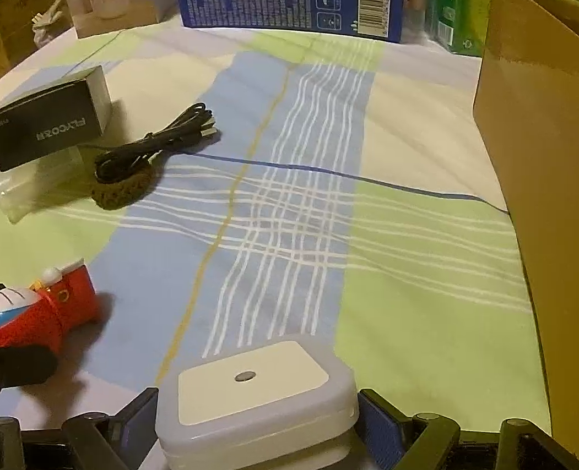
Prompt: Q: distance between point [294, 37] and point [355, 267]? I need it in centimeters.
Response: 33.5 centimeters

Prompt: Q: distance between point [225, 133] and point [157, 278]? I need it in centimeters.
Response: 13.8 centimeters

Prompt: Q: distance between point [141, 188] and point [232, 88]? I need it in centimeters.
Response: 14.3 centimeters

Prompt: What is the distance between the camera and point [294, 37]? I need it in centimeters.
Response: 44.2 centimeters

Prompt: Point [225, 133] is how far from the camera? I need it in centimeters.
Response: 30.6 centimeters

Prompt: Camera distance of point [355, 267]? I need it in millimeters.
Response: 218 millimeters

